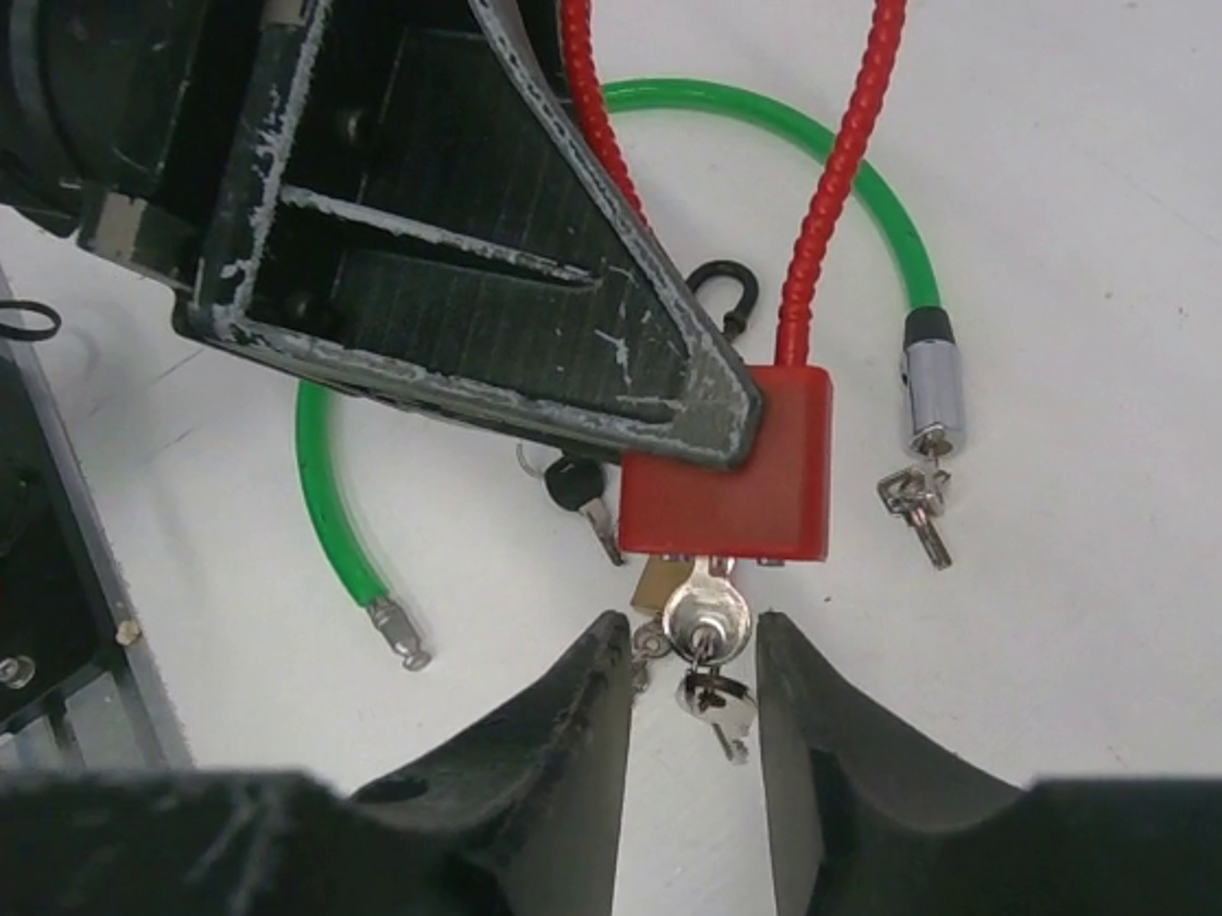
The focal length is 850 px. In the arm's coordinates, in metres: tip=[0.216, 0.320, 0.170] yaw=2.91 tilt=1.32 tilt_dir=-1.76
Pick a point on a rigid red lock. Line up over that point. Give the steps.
Rigid red lock: at (766, 512)
Spot straight below the gripper: (694, 631)
Offset right in the picture ≈ 0.015 m
Offset up in the picture ≈ 0.011 m
Picture right, in the arm's axes = (cos(yaw), sin(yaw)) = (cos(2.91), sin(2.91)) = (-0.973, 0.230)
Picture up, in the arm's axes = (-sin(yaw), cos(yaw)) = (-0.230, -0.973)
Move = offset right × picture right + offset up × picture up = 0.015 × (-0.973, 0.230) + 0.011 × (-0.230, -0.973) = (-0.017, -0.007) m
Target = tip + move = (0.216, 0.320) + (-0.017, -0.007) = (0.199, 0.313) m
Length of the move = √((-0.017)² + (-0.007)²) = 0.018 m
Lined up already (within 0.02 m)? 0.018 < 0.02, so yes
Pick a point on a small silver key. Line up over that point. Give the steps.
Small silver key: at (914, 492)
Spot straight below the gripper: (694, 631)
Offset right in the picture ≈ 0.054 m
Offset up in the picture ≈ 0.096 m
Picture right, in the arm's axes = (cos(yaw), sin(yaw)) = (cos(2.91), sin(2.91)) = (-0.973, 0.230)
Picture up, in the arm's axes = (-sin(yaw), cos(yaw)) = (-0.230, -0.973)
Move = offset right × picture right + offset up × picture up = 0.054 × (-0.973, 0.230) + 0.096 × (-0.230, -0.973) = (-0.075, -0.081) m
Target = tip + move = (0.216, 0.320) + (-0.075, -0.081) = (0.141, 0.239) m
Length of the move = √((-0.075)² + (-0.081)²) = 0.110 m
Lined up already (within 0.02 m)? 0.110 ≥ 0.02, so no
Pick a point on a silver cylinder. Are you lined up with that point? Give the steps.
Silver cylinder: at (930, 361)
Spot straight below the gripper: (694, 631)
Offset right in the picture ≈ 0.064 m
Offset up in the picture ≈ 0.142 m
Picture right, in the arm's axes = (cos(yaw), sin(yaw)) = (cos(2.91), sin(2.91)) = (-0.973, 0.230)
Picture up, in the arm's axes = (-sin(yaw), cos(yaw)) = (-0.230, -0.973)
Move = offset right × picture right + offset up × picture up = 0.064 × (-0.973, 0.230) + 0.142 × (-0.230, -0.973) = (-0.095, -0.123) m
Target = tip + move = (0.216, 0.320) + (-0.095, -0.123) = (0.121, 0.197) m
Length of the move = √((-0.095)² + (-0.123)²) = 0.155 m
Lined up (within 0.02 m)? 0.155 ≥ 0.02, so no
